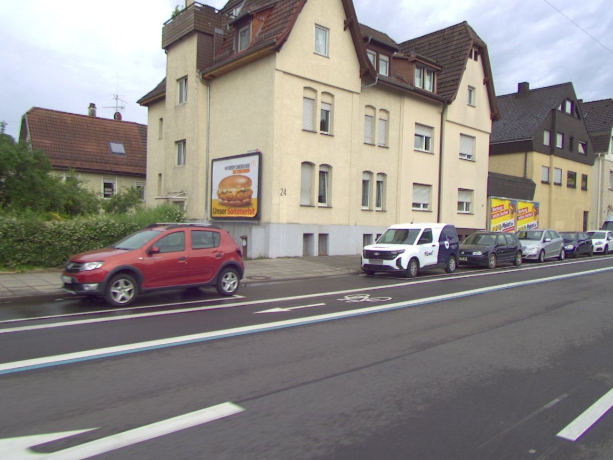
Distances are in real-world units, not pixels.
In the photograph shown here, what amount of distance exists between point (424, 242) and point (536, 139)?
25.4 metres

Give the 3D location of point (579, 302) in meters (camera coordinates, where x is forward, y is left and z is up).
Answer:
(10.49, -5.66, -1.46)

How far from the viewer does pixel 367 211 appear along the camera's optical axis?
2360 centimetres

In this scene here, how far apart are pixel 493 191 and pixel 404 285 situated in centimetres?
2172

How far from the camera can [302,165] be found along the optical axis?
20.3 meters

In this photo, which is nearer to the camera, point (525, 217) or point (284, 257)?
point (284, 257)

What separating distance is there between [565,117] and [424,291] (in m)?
34.0

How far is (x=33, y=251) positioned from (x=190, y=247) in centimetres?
582

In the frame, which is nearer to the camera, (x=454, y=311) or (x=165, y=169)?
(x=454, y=311)

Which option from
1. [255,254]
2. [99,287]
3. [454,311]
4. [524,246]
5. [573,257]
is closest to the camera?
[99,287]

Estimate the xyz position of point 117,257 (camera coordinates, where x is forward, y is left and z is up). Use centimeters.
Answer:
(869, 366, -51)

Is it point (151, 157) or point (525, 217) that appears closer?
point (151, 157)

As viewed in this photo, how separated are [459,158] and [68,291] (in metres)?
24.9

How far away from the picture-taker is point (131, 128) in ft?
123

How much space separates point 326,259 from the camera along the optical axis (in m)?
19.7

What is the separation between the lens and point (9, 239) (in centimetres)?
1202

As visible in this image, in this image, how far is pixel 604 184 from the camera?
47.2m

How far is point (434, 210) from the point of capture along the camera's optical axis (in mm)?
27524

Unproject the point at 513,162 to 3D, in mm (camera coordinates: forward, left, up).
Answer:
(38161, -15885, 5035)

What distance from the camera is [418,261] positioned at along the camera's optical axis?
51.4ft

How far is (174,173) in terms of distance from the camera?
77.3 ft

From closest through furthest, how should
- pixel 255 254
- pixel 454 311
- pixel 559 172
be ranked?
pixel 454 311 → pixel 255 254 → pixel 559 172

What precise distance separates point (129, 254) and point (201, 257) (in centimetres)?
165
